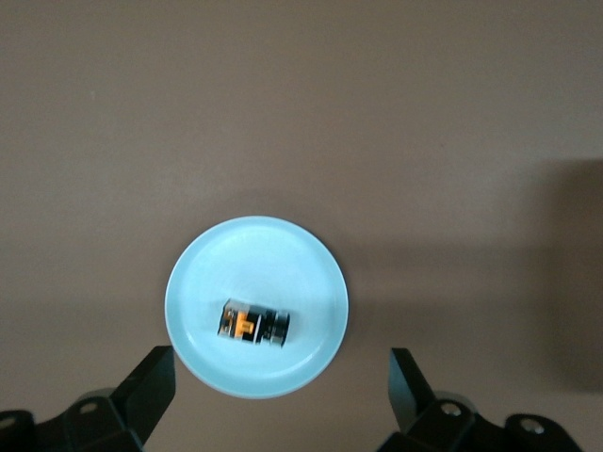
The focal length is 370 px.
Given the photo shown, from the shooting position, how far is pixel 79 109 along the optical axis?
376mm

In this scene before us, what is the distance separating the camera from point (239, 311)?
354 millimetres

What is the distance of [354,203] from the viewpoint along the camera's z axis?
15.23 inches

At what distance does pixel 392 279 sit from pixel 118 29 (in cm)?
38.7

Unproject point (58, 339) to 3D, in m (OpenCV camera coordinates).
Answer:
(-0.261, 0.116, 0.384)

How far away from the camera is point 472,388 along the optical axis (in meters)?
0.398

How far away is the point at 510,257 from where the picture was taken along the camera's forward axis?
0.393 metres

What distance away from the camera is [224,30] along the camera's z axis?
377 millimetres

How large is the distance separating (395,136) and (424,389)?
1.026ft

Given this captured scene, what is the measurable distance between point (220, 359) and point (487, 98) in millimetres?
398

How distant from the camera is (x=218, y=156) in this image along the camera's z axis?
0.381 metres

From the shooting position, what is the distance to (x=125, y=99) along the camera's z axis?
14.82 inches

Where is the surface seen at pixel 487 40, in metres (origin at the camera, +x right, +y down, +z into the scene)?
(0.194, -0.201, 0.384)

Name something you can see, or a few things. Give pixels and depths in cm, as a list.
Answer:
- blue plate [282,254]: 38.3 cm

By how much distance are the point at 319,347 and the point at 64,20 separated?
1.404ft
